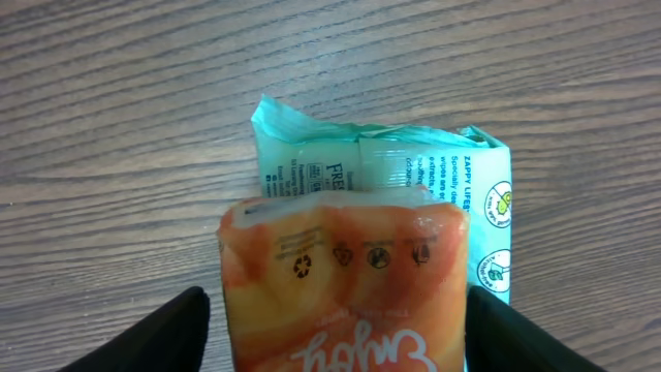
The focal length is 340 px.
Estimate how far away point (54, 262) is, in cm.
19.3
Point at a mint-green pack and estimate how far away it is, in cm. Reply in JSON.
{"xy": [320, 155], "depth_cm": 8.9}
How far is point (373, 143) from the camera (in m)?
0.089
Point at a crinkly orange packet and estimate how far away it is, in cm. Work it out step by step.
Pixel: (343, 259)
Edge pixels: (222, 280), (465, 280)
Apparent size = 465 - 222 = 243 px
Actual size ~ 5.1 cm
Distance = focal length * actual size / apparent size = 340 * 5.1 / 243 = 7.1 cm
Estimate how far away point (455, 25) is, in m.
0.195
